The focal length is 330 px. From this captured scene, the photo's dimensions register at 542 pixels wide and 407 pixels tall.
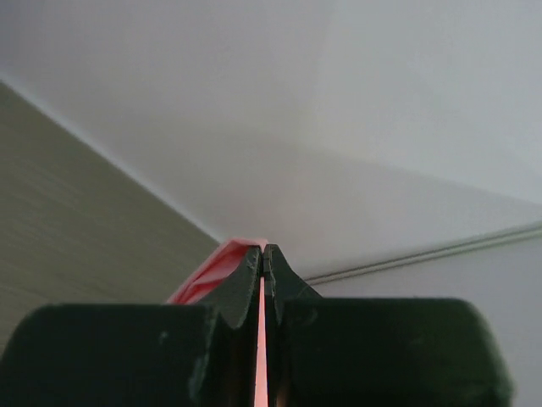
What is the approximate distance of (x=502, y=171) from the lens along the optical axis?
725 millimetres

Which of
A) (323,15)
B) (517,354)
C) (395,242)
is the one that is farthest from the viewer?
(395,242)

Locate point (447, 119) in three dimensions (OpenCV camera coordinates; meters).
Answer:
(0.338, -0.164, 0.633)

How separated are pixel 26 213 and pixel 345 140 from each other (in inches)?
24.25

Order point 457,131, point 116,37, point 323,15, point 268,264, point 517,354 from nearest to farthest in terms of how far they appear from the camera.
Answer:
1. point 268,264
2. point 323,15
3. point 116,37
4. point 457,131
5. point 517,354

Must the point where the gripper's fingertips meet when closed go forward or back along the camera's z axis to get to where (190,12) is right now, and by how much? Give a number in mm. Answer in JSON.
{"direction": "forward", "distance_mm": 360}

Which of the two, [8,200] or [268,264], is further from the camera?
[8,200]

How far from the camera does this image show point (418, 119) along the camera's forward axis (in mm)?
640

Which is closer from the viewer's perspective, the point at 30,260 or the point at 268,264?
the point at 268,264

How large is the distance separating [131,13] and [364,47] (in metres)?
0.373

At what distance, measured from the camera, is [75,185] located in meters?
0.679

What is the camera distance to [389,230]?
94.0 centimetres

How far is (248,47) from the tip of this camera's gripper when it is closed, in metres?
0.490

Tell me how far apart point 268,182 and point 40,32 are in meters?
0.510

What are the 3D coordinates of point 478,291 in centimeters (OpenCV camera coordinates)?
(54.5, 22.6, 86.9)

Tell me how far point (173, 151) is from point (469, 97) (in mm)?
591

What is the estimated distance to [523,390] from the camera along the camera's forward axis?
0.722m

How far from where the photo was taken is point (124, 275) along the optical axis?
707 mm

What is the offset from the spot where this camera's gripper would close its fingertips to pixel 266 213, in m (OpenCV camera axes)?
(-0.011, 0.003, 0.746)

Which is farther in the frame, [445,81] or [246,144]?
[246,144]

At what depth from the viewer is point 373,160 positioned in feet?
2.410

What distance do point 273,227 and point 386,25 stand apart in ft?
1.911

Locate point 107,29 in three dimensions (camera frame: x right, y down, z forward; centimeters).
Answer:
(-26.4, -28.4, 53.0)

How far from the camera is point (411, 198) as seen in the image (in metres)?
0.827

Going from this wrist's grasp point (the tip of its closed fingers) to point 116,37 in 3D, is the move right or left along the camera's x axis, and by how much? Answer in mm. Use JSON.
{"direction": "left", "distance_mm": 252}

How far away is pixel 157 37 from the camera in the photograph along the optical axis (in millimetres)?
540

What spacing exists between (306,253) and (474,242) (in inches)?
19.07
